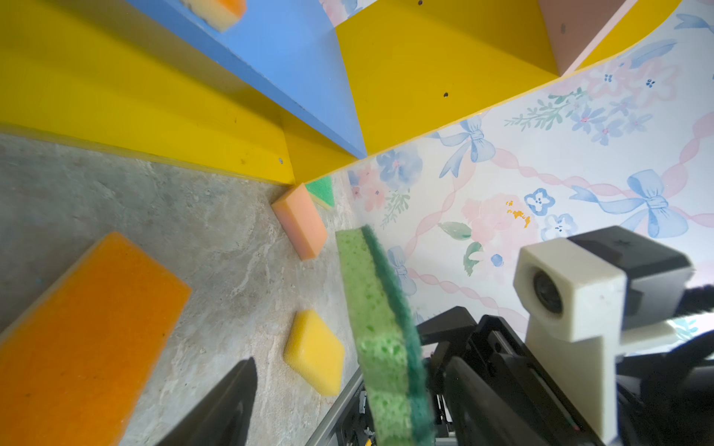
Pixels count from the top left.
To slide the orange sponge at (80, 349) horizontally in the image until it touches the green sponge at (323, 192), which way does the orange sponge at (80, 349) move, right or left?

Right

If the picture were mirrored horizontally, on which side of the green sponge at (323, 192) would the orange sponge at (80, 349) show up, right or left?

Right

After exchanging the positions of the green sponge at (323, 192) and the orange sponge at (80, 349), would the camera see the orange sponge at (80, 349) as the nearer of the two?

No

Would it be incorrect to say the orange sponge at (80, 349) sits farther from the lens than the green sponge at (323, 192)?

Yes

